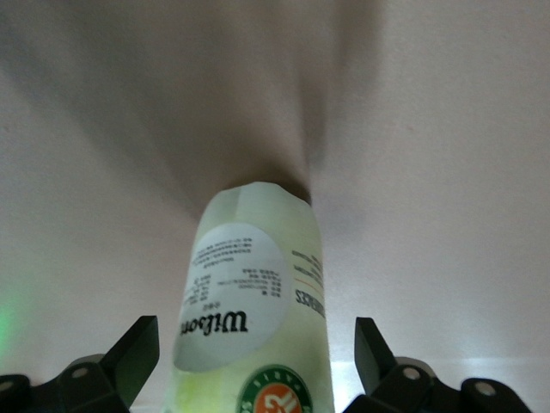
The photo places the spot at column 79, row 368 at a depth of 104 mm.
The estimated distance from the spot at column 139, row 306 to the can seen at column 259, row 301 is 224 mm.
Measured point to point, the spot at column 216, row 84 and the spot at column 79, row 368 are 120 mm apart.
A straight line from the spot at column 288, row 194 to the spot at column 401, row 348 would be 295 mm long.
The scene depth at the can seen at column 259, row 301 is 134 mm.
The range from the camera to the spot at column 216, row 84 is 149 mm.
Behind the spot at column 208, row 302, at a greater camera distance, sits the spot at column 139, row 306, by 176 mm.
